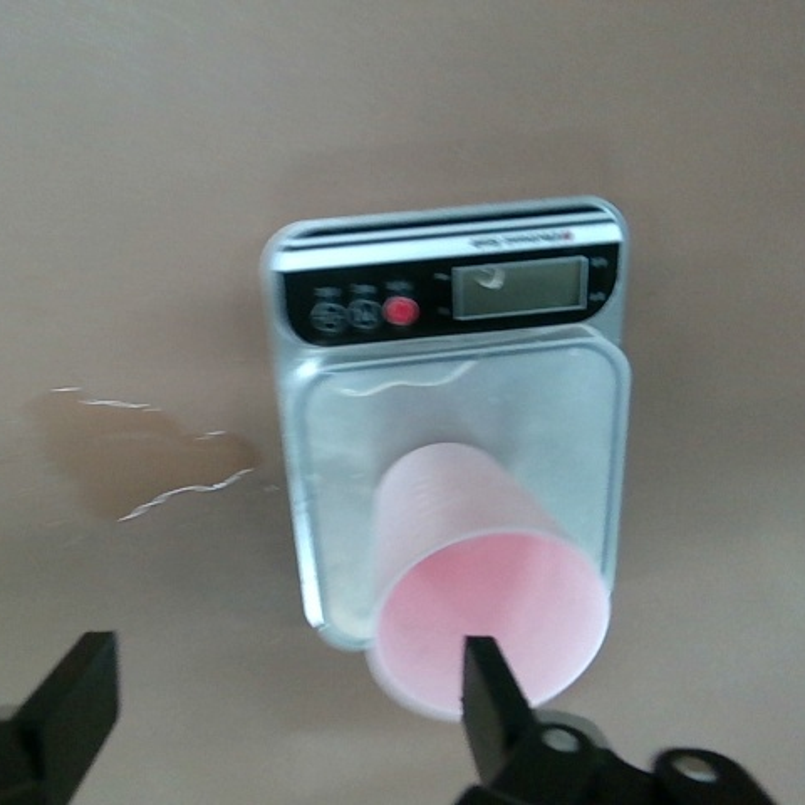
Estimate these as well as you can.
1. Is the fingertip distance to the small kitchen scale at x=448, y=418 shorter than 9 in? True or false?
True
